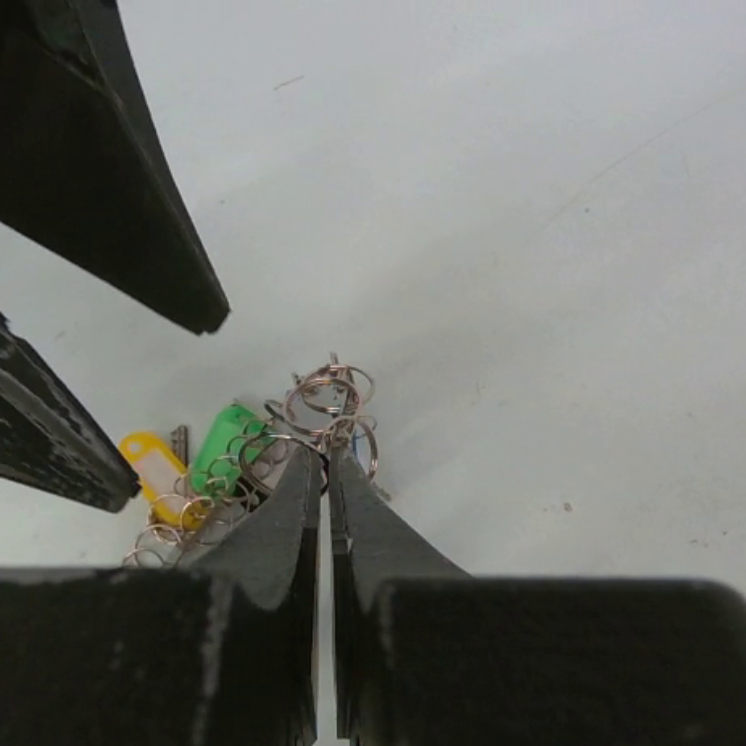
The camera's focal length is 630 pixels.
Input: Left/right offset of the yellow-tagged key with respect to the end effector? I need it in cm. Digits only. Positive means right.
Output: -7.9
Input: Along the gripper's pointing direction, how far is the fingertip plane from the yellow-tagged key? I need it in cm. Digits only.
Output: 7.4
